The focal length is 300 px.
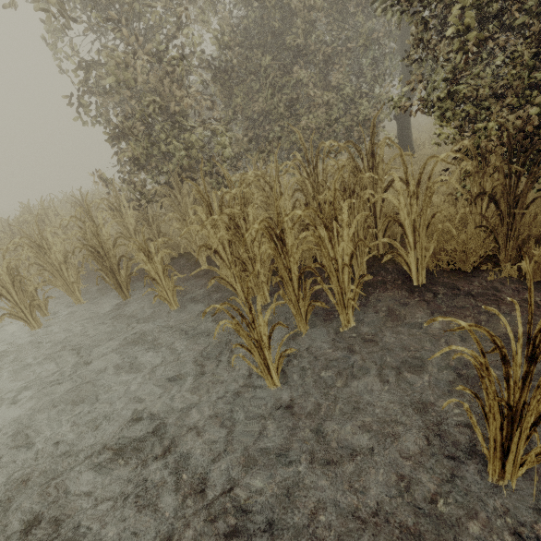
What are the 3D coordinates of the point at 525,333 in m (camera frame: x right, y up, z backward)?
(2.28, -0.57, -2.61)

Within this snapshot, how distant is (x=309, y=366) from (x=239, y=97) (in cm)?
678

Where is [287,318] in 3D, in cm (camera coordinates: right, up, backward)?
(22, -61, -379)

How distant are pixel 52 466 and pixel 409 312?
380 cm

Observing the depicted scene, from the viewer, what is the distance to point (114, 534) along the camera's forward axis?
205 cm

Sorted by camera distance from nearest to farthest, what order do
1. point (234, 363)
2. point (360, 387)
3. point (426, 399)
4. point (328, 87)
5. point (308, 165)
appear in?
point (426, 399), point (360, 387), point (234, 363), point (308, 165), point (328, 87)

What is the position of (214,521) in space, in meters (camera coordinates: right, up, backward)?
(-0.37, -1.67, -1.97)

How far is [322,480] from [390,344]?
4.68 feet

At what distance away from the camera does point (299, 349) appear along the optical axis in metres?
3.21

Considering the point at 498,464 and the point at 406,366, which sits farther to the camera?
the point at 406,366

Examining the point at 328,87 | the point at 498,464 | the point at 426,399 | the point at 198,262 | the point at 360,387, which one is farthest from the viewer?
the point at 328,87

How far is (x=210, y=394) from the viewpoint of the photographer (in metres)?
2.97

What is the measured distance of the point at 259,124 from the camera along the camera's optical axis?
8589mm

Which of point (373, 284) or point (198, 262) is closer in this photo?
point (373, 284)

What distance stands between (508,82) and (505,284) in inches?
84.6

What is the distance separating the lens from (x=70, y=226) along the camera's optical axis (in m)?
8.93

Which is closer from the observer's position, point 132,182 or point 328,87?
point 132,182

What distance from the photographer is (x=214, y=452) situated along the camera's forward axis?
240 centimetres

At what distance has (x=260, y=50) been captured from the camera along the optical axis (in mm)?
7045

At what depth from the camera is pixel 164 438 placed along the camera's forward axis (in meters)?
2.64

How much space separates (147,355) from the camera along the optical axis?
385 cm

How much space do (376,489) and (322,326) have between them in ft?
5.72

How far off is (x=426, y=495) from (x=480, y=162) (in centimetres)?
366
